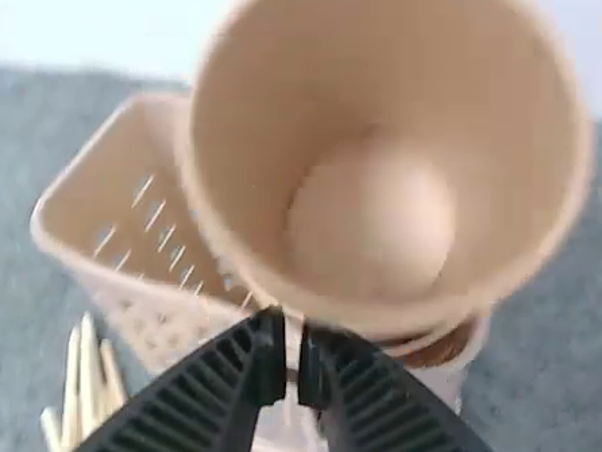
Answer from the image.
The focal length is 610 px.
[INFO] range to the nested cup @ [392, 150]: 6.8 in
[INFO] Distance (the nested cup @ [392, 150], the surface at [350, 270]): 1.4 in
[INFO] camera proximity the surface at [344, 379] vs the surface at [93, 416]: the surface at [344, 379]
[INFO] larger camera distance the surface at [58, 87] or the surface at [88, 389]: the surface at [58, 87]
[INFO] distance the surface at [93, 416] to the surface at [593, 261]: 11.5 in
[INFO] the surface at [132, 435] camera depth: 3.6 in
